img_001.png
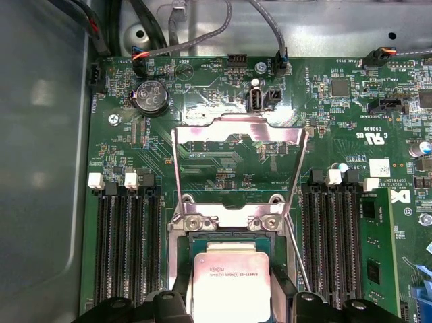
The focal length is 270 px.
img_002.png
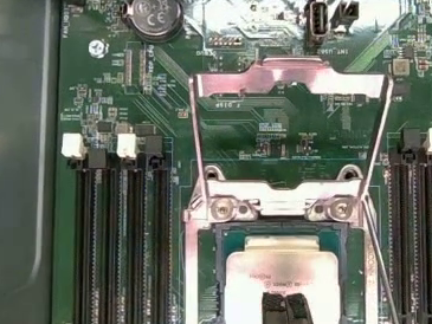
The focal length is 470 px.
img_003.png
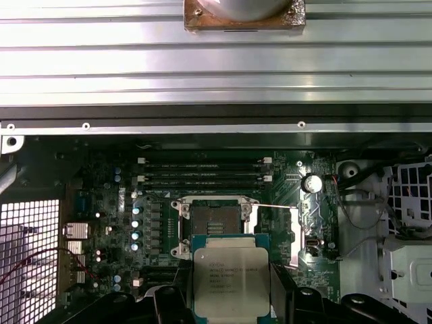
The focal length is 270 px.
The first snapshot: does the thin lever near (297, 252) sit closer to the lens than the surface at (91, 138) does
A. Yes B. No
A
